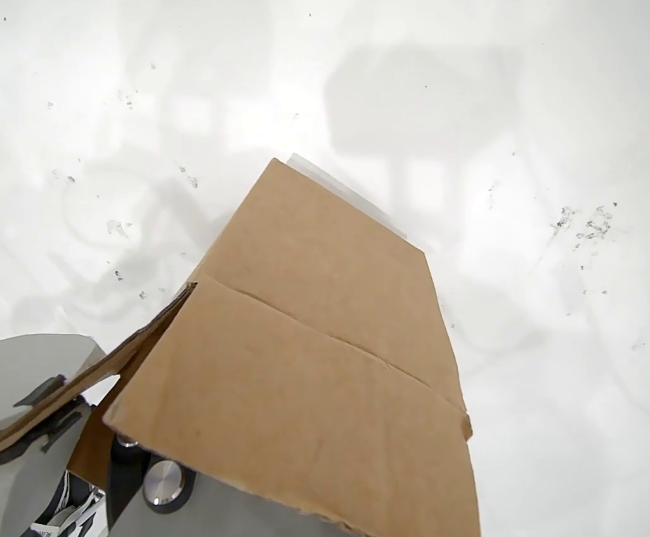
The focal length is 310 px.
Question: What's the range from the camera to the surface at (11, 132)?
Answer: Approximately 157 millimetres.

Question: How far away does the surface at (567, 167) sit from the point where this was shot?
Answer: Approximately 138 millimetres.

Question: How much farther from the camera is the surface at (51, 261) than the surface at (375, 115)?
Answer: Approximately 53 millimetres.

